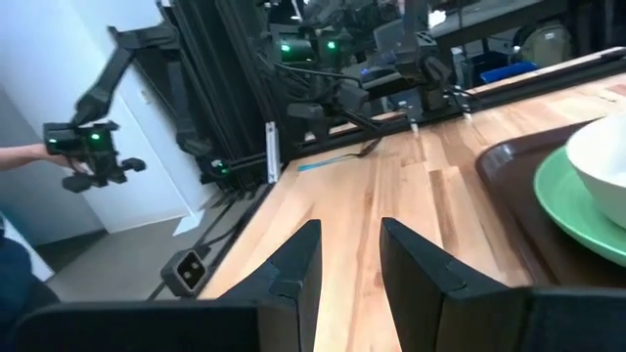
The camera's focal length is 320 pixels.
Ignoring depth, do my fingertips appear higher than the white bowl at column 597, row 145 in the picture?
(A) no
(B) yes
A
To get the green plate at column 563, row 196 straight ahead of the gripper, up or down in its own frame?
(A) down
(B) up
A
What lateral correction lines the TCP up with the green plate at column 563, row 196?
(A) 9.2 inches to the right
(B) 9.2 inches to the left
A
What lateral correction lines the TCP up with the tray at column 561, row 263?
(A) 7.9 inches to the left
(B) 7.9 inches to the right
B
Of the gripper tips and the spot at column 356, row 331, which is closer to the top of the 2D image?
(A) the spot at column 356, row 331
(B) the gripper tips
B
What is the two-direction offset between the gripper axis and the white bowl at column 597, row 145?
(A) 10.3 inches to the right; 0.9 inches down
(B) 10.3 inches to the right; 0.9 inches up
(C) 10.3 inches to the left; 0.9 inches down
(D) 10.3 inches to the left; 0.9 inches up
A
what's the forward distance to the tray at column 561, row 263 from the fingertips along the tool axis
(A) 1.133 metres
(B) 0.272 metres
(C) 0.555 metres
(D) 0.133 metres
D
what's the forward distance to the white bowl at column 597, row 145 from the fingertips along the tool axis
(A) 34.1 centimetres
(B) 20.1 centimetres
B
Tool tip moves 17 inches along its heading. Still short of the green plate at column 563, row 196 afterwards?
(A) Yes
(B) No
B
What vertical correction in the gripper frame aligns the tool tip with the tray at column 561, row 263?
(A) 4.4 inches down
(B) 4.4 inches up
A
